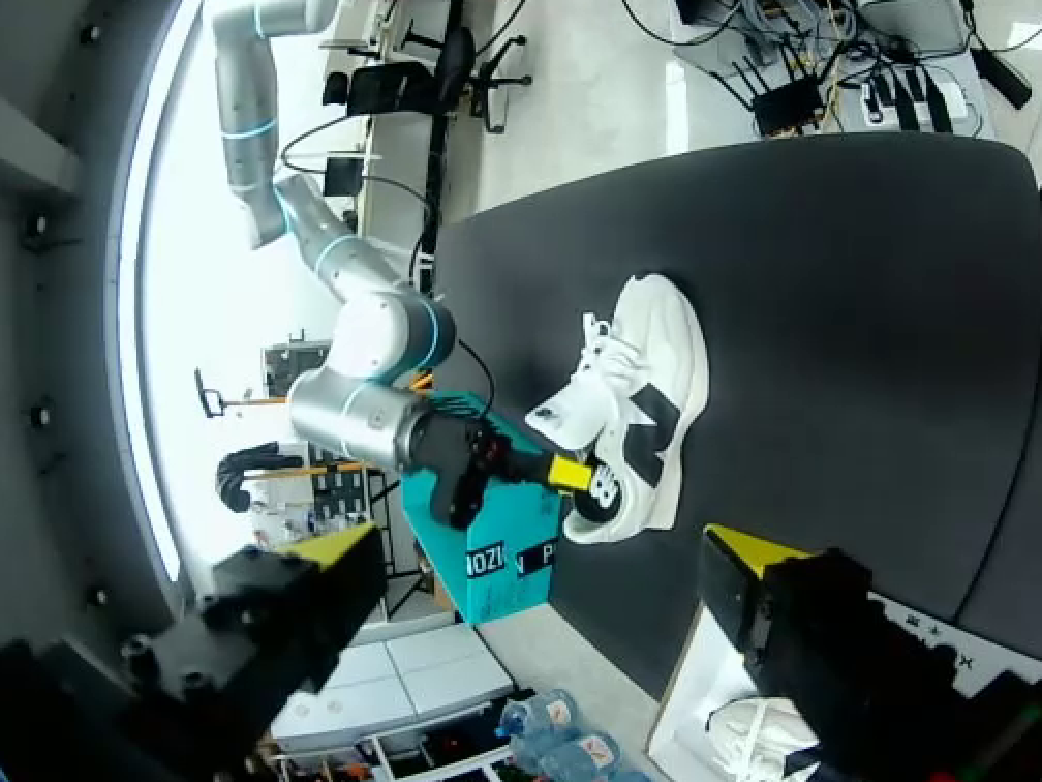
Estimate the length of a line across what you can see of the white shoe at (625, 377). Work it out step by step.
True size ≈ 28.5 cm
Opposite edges: (581, 543), (653, 275)
Size in the image = sqrt((653 - 581)^2 + (543 - 275)^2) = 278 px
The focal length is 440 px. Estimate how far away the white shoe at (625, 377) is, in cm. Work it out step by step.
Distance from the camera = focal length * true size / size in the image = 440 * 28.5 / 278 = 45.1 cm
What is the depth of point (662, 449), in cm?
42.5
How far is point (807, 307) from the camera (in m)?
0.32
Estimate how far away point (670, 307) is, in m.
0.41
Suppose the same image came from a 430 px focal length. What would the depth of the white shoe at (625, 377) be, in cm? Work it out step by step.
Distance from the camera = focal length * true size / size in the image = 430 * 28.5 / 278 = 44.1 cm
